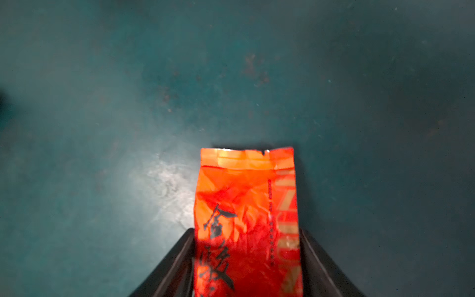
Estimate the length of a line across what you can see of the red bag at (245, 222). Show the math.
Real size ≈ 4.8 cm
Edges: (194, 222), (297, 222)
Size in pixels = 297 - 194 = 103 px
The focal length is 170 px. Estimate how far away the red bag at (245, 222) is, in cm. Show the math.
Depth = focal length * real size / size in pixels = 170 * 4.8 / 103 = 7.9 cm
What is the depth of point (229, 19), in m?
0.120
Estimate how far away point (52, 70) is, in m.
0.132
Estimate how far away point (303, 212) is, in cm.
10.3
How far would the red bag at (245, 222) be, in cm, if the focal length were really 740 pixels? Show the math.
Depth = focal length * real size / size in pixels = 740 * 4.8 / 103 = 34.5 cm
